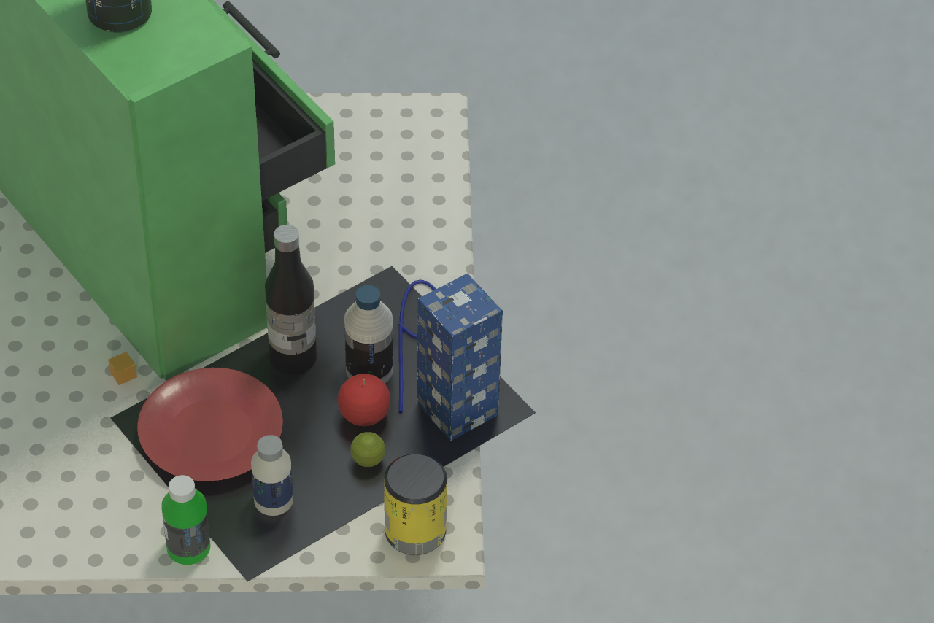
How far back from the lens is the bottle at pixel <290, 307>?
=> About 3.08 metres
How far back from the lens is the can at pixel <415, 504>?
=> About 2.92 metres
How far back from the lens is the spot at <145, 40>?
=> About 2.87 metres
How far back from the lens is the spot at <304, 346>?
=> About 3.15 metres
How far back from the lens is the spot at <595, 43>?
=> About 4.79 metres
